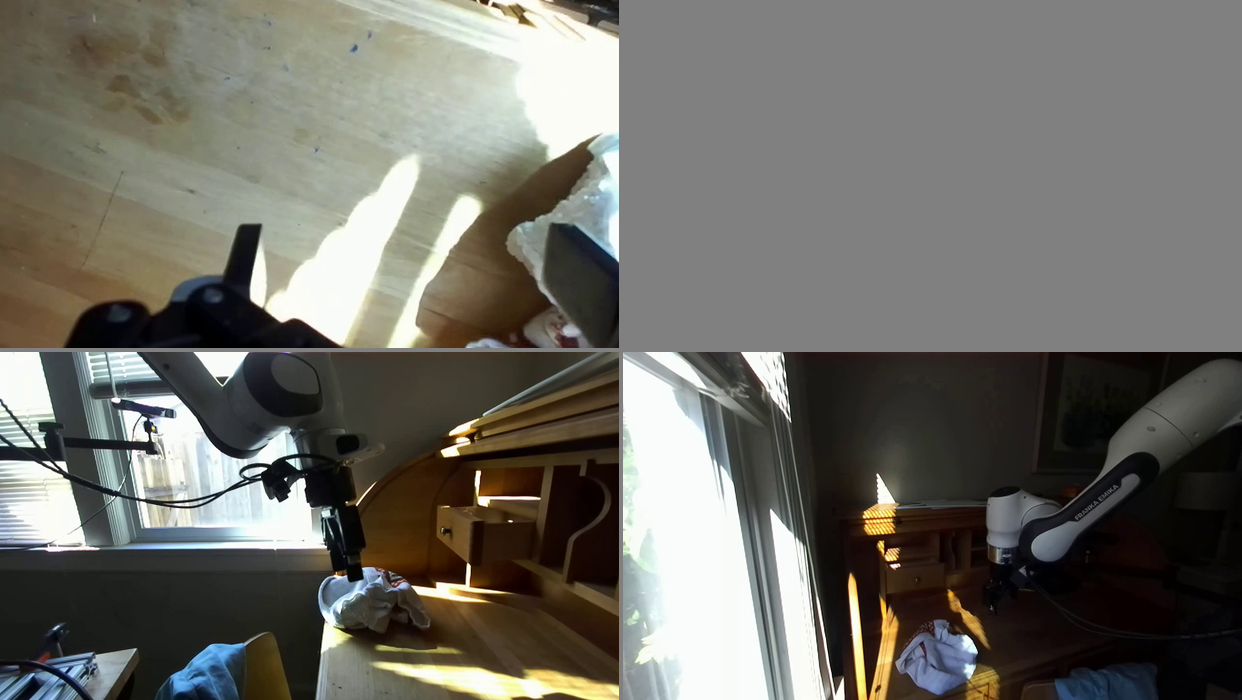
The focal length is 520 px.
[INFO] viewer distance to point (217, 189): 14.4 inches
[INFO] camera range to point (437, 120): 12.2 inches
[INFO] nearest to cam (point (164, 315)|point (132, 1)): Point (164, 315)
[INFO] proximity winner point (149, 170) vs point (289, 0): Point (289, 0)
[INFO] camera depth of point (61, 45): 13.6 inches
[INFO] Euclidean point (217, 189)–point (289, 0): 5.4 inches
